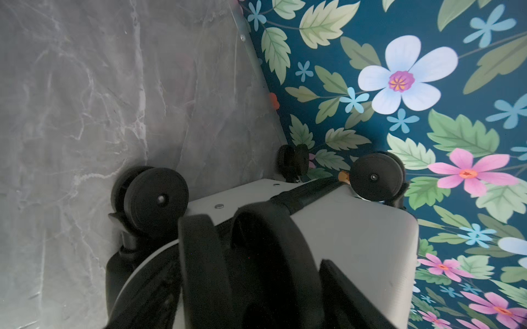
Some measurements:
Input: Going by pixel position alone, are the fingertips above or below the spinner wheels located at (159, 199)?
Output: The fingertips appear below the spinner wheels located at (159, 199) in the picture.
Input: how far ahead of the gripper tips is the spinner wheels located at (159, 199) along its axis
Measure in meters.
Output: About 0.082 m along the axis.
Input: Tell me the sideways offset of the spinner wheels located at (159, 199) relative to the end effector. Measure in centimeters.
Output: Something like 8.7 cm to the left.
